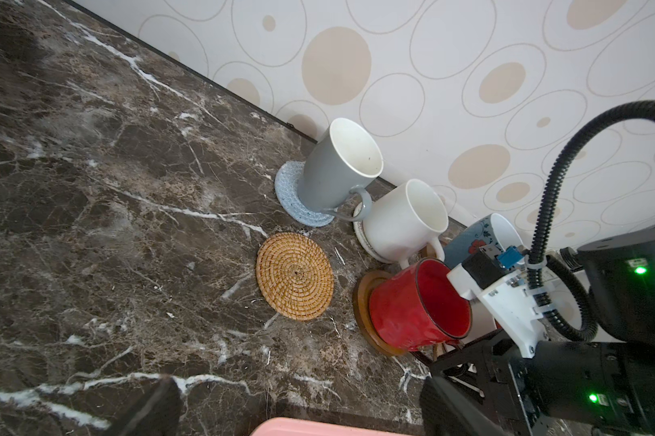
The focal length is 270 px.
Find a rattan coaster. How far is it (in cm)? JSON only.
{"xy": [294, 275], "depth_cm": 33.0}
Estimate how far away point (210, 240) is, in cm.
30.1
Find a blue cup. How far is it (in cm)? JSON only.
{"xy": [493, 231], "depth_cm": 39.4}
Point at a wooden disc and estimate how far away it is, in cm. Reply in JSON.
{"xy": [372, 278], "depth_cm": 38.5}
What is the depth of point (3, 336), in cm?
19.5
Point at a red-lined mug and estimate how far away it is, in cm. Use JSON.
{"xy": [418, 310], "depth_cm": 28.7}
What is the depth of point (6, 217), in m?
0.22
